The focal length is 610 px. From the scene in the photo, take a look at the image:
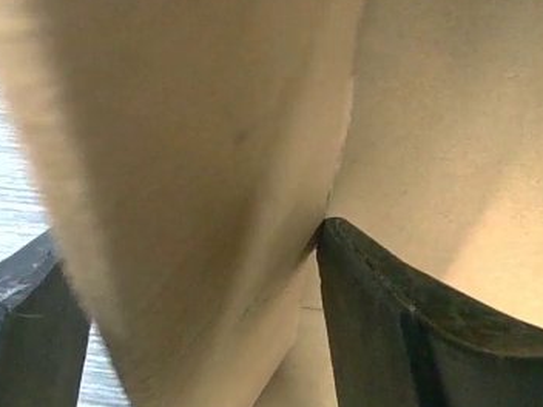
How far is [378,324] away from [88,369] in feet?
0.493

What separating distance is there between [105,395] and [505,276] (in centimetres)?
14.3

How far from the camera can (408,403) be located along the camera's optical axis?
0.087 metres

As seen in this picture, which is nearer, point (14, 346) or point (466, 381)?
point (466, 381)

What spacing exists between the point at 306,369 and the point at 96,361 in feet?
0.248

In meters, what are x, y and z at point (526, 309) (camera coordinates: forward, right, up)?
(0.209, 0.083, -0.034)

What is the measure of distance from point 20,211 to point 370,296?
181mm

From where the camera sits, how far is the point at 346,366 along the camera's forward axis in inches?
4.91

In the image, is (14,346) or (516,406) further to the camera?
(14,346)

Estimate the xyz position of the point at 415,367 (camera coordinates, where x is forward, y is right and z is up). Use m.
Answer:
(0.084, 0.019, -0.022)

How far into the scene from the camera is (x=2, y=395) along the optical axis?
0.274 ft

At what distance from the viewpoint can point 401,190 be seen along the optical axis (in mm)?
212

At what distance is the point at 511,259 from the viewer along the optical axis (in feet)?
0.689

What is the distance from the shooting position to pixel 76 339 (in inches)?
5.00

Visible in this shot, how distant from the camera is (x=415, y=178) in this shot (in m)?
0.211

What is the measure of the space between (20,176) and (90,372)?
0.284 ft

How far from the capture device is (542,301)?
209 millimetres

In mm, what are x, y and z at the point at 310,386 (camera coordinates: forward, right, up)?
(209, 13, -60)

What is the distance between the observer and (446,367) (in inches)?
2.89

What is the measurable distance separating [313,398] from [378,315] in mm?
116
